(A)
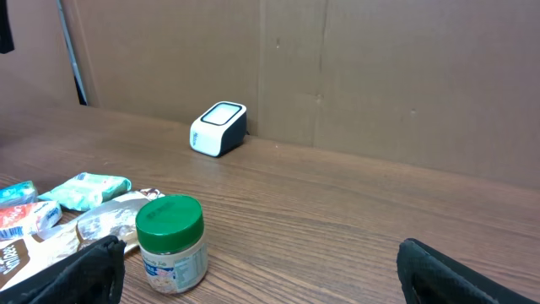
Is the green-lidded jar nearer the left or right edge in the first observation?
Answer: left
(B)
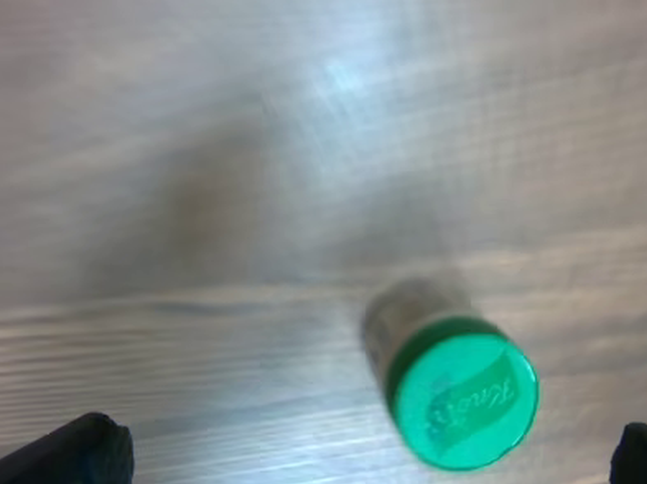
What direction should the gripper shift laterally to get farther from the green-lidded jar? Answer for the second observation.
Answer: left
